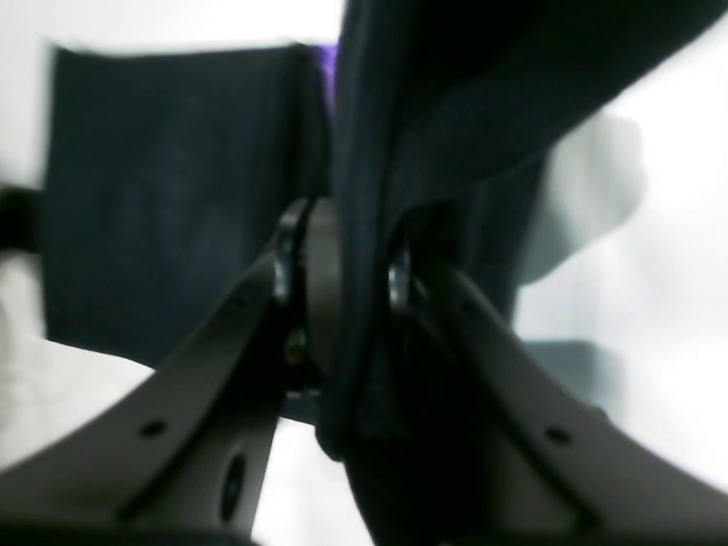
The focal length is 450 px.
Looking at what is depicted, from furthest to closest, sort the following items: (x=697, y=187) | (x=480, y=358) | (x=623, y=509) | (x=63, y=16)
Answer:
(x=63, y=16) > (x=697, y=187) > (x=480, y=358) > (x=623, y=509)

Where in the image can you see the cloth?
[360, 250]

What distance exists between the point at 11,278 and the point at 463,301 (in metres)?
0.42

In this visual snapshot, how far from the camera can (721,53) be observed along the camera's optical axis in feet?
0.58

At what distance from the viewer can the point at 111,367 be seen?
32.5cm

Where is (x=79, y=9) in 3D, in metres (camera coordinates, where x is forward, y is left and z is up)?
(0.323, 0.211, 0.196)

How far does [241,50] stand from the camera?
26.3cm

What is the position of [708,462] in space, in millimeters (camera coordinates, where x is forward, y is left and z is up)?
(187, -143, -79)

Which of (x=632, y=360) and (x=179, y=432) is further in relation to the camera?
(x=632, y=360)

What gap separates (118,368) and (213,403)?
31.2cm

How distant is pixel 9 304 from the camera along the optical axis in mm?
371

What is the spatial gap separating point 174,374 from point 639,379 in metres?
0.20

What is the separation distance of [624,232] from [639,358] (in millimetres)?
55

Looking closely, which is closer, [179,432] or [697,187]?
[179,432]

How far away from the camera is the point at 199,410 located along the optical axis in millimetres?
59

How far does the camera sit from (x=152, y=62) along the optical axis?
0.29m

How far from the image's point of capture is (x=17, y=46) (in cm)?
35.2

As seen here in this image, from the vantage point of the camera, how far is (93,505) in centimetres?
4.4
